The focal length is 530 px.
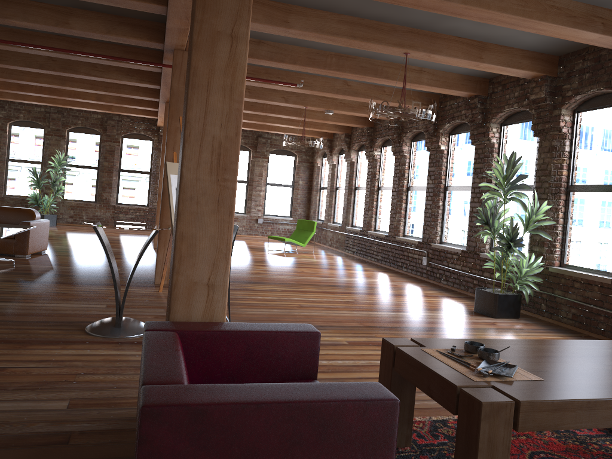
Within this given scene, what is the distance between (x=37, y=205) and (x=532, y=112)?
12605mm

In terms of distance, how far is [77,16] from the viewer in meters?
6.56

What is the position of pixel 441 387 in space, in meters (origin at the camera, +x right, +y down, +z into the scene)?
(0.58, 0.78, 2.25)

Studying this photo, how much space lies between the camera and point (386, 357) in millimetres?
2780

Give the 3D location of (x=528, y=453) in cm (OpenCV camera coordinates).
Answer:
(117, 131, 279)

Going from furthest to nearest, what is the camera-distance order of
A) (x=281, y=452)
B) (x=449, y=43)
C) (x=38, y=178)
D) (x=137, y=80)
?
1. (x=38, y=178)
2. (x=137, y=80)
3. (x=449, y=43)
4. (x=281, y=452)

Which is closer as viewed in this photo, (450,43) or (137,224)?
(137,224)

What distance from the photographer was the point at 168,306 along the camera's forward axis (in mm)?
2778

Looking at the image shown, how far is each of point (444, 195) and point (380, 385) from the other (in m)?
8.00

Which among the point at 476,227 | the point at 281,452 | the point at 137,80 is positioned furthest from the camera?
the point at 137,80

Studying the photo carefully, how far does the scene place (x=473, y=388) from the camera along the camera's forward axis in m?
2.13

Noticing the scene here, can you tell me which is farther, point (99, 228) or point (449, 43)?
point (449, 43)

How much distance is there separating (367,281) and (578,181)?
361 cm

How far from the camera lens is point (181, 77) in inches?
273

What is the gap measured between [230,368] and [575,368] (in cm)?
167

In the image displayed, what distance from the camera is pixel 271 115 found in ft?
39.1

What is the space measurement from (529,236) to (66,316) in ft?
19.0

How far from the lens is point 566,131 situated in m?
6.74

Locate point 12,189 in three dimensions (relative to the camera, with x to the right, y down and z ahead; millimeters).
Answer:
(-8217, -445, 14840)

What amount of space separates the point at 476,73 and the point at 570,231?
2.77 meters

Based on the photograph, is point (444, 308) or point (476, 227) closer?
point (444, 308)

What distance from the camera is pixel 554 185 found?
6.80m

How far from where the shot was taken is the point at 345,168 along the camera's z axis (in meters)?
14.7
